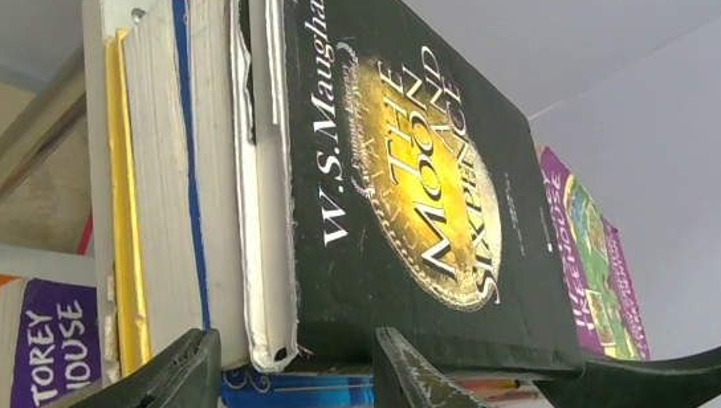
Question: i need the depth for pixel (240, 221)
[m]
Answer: 0.15 m, roughly.

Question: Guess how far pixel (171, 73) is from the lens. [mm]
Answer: 186 mm or so.

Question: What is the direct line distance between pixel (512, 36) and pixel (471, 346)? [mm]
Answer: About 667 mm.

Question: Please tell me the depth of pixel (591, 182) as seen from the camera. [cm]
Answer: It's roughly 93 cm from the lens.

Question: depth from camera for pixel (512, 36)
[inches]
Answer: I'd say 31 in.

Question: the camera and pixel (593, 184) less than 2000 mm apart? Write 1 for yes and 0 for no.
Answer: 1

